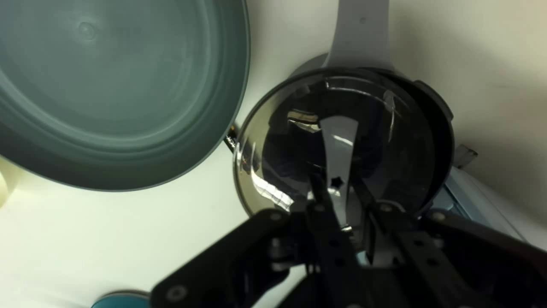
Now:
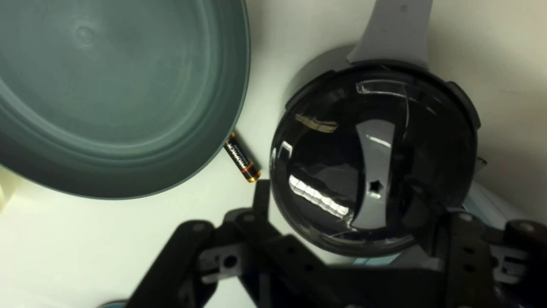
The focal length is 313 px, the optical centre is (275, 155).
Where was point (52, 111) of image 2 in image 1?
[54, 105]
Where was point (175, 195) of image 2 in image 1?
[175, 187]
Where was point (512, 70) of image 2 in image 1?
[501, 65]
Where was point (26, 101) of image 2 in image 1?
[28, 95]
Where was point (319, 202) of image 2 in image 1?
moved
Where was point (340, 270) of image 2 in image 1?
on the gripper
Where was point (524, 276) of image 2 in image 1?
on the gripper
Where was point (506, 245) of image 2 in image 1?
on the gripper
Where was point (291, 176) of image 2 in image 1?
moved
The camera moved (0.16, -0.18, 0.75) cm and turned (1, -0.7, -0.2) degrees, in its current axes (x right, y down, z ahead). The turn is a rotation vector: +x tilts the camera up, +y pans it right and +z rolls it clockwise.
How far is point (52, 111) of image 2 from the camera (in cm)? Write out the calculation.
In image 1: (54, 105)
Lens distortion: small
With the camera's turn undone = (54, 105) rotated by (-1, 0.7, 0.2) degrees = (60, 110)
Shift in x = 60 − 52 = 8 px, too small to triangulate
Depth by eye ≈ 26.2 cm
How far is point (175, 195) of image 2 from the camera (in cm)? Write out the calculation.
In image 1: (175, 187)
Lens distortion: small
With the camera's turn undone = (175, 187) rotated by (-1, 0.7, 0.2) degrees = (179, 192)
Shift in x = 179 − 175 = 4 px, too small to triangulate
Depth by eye ≈ 30.0 cm
